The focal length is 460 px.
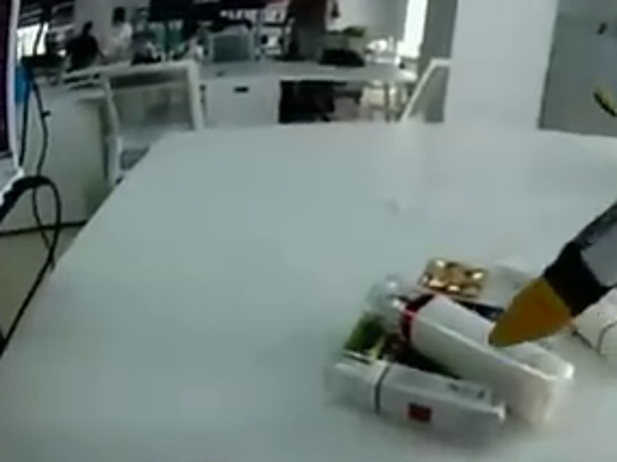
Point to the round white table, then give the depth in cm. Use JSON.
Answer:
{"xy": [220, 235], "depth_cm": 56.9}

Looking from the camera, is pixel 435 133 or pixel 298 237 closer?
pixel 298 237

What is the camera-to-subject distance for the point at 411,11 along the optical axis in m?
5.454

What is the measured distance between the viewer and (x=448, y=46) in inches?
105.06

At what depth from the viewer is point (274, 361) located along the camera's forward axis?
1.149 ft

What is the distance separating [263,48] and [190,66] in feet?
8.648

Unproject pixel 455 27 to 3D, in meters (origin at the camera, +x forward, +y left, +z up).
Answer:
(2.572, -0.815, 1.288)

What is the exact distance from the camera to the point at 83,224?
2.481 metres

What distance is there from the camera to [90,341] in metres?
0.384

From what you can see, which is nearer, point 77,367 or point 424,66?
point 77,367

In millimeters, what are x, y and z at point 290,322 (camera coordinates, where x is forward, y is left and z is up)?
(397, 18, -77)

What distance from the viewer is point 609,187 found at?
73.5cm

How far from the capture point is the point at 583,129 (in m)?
2.992

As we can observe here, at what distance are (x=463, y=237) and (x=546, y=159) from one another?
514 millimetres

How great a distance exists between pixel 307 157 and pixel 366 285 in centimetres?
47.2

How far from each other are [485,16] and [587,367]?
2804mm

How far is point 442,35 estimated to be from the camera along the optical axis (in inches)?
107.33

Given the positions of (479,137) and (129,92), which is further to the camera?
(129,92)
